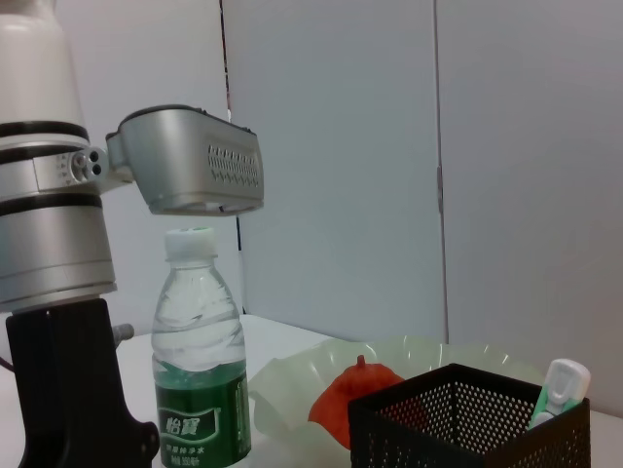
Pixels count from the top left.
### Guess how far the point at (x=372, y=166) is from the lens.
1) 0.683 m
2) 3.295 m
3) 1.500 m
1) 0.683 m

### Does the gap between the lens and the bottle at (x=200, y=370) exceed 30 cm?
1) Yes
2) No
1) Yes

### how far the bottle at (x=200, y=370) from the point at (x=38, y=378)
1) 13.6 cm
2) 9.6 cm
1) 13.6 cm

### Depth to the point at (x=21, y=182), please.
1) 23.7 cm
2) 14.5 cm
1) 23.7 cm

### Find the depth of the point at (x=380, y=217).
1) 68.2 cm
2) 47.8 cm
1) 68.2 cm

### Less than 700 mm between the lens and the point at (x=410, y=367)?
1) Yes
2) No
1) Yes

